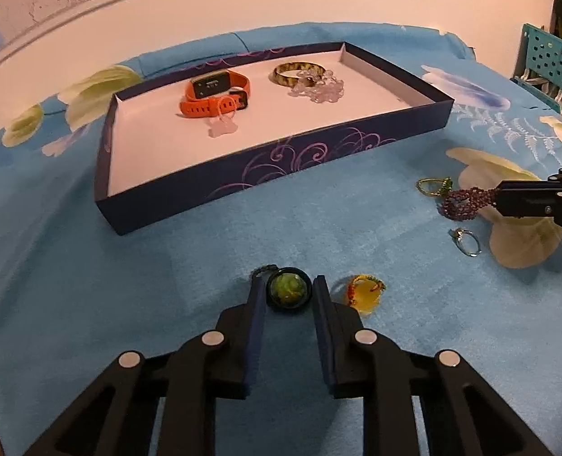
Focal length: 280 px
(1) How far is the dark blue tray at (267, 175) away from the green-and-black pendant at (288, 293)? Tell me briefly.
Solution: About 82 mm apart.
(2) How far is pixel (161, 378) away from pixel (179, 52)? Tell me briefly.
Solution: About 370 mm apart.
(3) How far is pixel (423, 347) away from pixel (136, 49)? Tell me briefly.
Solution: About 426 mm apart.
